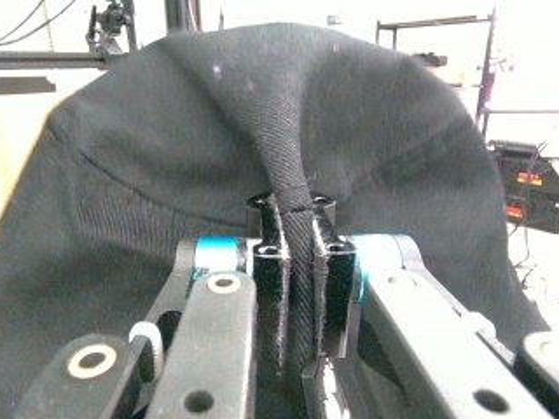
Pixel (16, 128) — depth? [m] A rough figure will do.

1.3

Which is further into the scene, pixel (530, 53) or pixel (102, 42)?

pixel (530, 53)

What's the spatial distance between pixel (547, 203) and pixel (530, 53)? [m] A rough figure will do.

1.3

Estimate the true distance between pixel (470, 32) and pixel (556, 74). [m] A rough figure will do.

1.7

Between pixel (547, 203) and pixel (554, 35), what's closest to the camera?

pixel (554, 35)

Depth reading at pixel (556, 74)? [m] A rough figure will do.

1.3

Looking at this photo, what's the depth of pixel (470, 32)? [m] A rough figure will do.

2.7

